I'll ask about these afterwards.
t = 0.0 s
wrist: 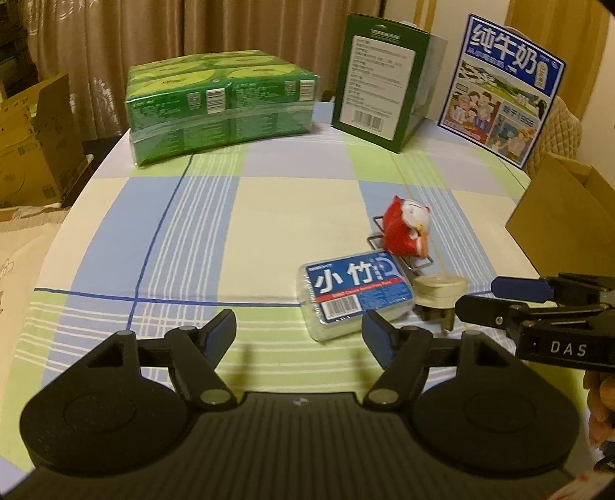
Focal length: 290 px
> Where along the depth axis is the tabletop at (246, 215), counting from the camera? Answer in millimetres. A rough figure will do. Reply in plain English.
The camera sees the tabletop at (246, 215) at a depth of 290 mm.
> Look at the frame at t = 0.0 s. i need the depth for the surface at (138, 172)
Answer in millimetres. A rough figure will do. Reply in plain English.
The camera sees the surface at (138, 172) at a depth of 323 mm.
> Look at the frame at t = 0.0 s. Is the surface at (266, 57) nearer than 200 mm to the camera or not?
no
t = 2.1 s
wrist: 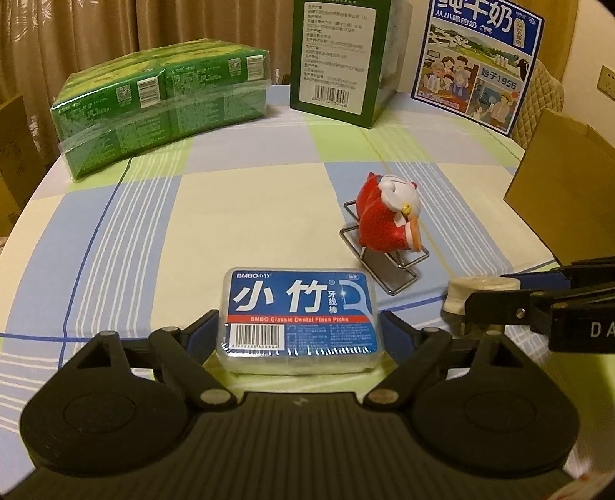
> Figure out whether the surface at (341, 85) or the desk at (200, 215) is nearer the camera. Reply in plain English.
Measured from the camera, the closer of the desk at (200, 215) and the surface at (341, 85) is the desk at (200, 215).
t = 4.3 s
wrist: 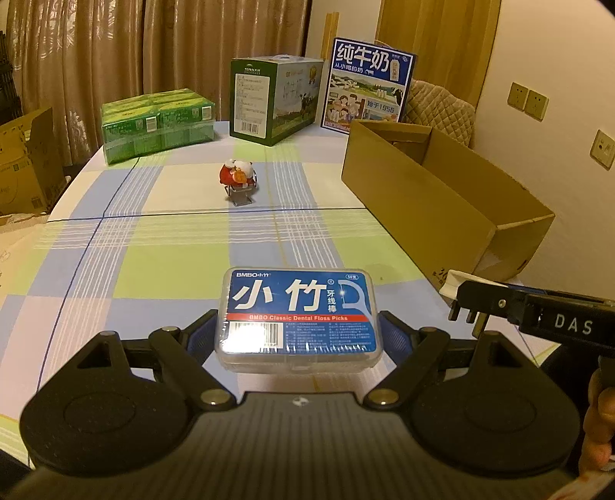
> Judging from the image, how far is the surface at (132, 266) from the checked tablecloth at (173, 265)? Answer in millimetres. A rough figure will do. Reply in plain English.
Measured in 3D, the distance from the surface at (132, 266) to the checked tablecloth at (173, 265) is 58 mm.
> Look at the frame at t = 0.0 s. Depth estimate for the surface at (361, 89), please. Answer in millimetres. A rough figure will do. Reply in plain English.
The z-distance from the camera to the surface at (361, 89) is 386 mm.
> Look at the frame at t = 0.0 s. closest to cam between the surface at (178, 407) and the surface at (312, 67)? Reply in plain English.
Between the surface at (312, 67) and the surface at (178, 407), the nearer to the camera turns out to be the surface at (178, 407).
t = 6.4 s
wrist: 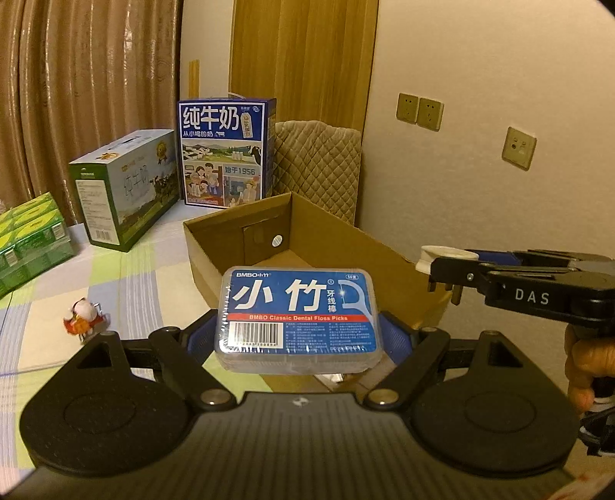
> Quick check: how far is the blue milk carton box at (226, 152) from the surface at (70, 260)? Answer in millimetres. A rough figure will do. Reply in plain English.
The distance of the blue milk carton box at (226, 152) from the surface at (70, 260) is about 450 mm.
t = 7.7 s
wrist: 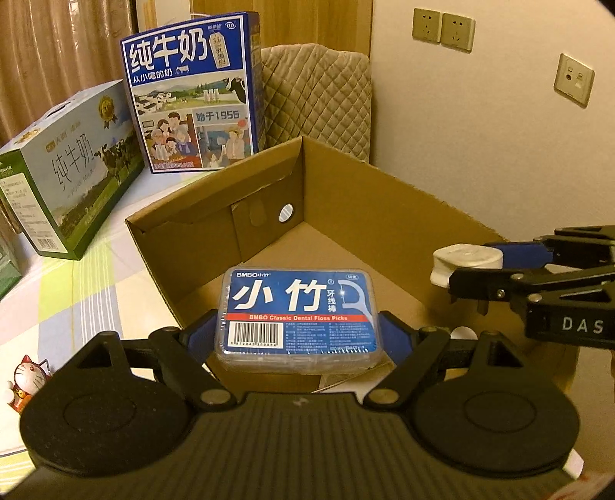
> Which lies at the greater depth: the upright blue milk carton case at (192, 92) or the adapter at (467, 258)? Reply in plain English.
Between the adapter at (467, 258) and the upright blue milk carton case at (192, 92), the one that lies farther from the camera is the upright blue milk carton case.
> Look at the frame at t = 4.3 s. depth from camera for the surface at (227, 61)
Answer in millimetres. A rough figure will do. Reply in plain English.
Measured from the camera, the surface at (227, 61) is 1286 mm away.
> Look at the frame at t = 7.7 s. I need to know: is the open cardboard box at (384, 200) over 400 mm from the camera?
no
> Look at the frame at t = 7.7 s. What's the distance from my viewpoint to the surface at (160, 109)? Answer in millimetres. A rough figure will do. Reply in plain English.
The surface at (160, 109) lies at roughly 415 mm from the camera.
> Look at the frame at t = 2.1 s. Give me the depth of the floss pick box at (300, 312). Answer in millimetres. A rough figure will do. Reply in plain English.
The distance from the camera to the floss pick box at (300, 312) comes out to 138 mm.
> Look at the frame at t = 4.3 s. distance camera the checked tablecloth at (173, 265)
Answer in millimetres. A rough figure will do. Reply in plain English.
Measured from the camera, the checked tablecloth at (173, 265) is 341 mm away.
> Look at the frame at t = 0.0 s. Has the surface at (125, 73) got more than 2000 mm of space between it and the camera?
no
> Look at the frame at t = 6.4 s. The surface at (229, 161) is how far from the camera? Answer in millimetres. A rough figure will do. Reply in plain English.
The photo places the surface at (229, 161) at a depth of 652 mm.
